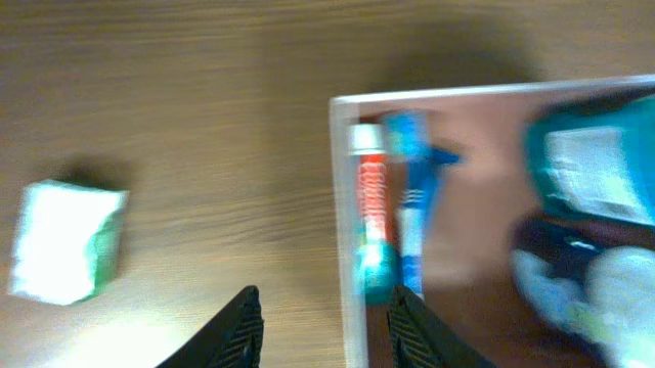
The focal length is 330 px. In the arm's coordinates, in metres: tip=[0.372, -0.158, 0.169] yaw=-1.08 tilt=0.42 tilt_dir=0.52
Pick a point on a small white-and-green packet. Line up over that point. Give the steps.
Small white-and-green packet: at (67, 240)
Spot straight below the gripper: (329, 217)
Offset right in the picture ≈ -0.204 m
Offset up in the picture ≈ -0.018 m
Picture right, in the arm's axes = (cos(yaw), sin(yaw)) = (cos(-1.08), sin(-1.08)) = (0.471, -0.882)
Picture up, in the arm's axes = (-sin(yaw), cos(yaw)) = (0.882, 0.471)
Move = offset right × picture right + offset up × picture up = -0.204 × (0.471, -0.882) + (-0.018) × (0.882, 0.471) = (-0.112, 0.171) m
New position = tip + move = (0.372, -0.158) + (-0.112, 0.171) = (0.260, 0.013) m
Distance to move = √((-0.112)² + 0.171²) = 0.204 m
Lined up before moving (within 0.02 m)? 0.204 ≥ 0.02, so no
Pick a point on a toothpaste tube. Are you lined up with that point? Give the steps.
Toothpaste tube: at (374, 205)
Spot straight below the gripper: (329, 217)
Offset right in the picture ≈ 0.035 m
Offset up in the picture ≈ 0.011 m
Picture right, in the arm's axes = (cos(yaw), sin(yaw)) = (cos(-1.08), sin(-1.08)) = (0.471, -0.882)
Picture up, in the arm's axes = (-sin(yaw), cos(yaw)) = (0.882, 0.471)
Move = offset right × picture right + offset up × picture up = 0.035 × (0.471, -0.882) + 0.011 × (0.882, 0.471) = (0.026, -0.026) m
New position = tip + move = (0.372, -0.158) + (0.026, -0.026) = (0.398, -0.184) m
Distance to move = √(0.026² + (-0.026)²) = 0.037 m
Lined up (within 0.02 m)? 0.037 ≥ 0.02, so no
